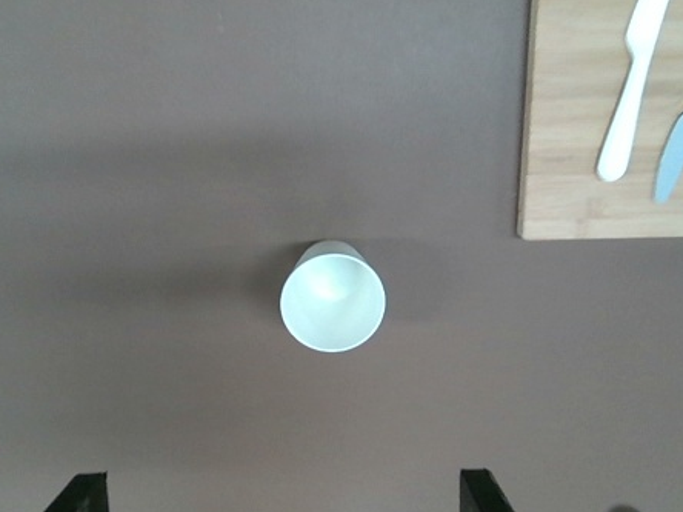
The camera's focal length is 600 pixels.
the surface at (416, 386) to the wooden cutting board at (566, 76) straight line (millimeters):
290
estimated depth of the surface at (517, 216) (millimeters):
504
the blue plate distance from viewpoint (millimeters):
can't see any blue plate
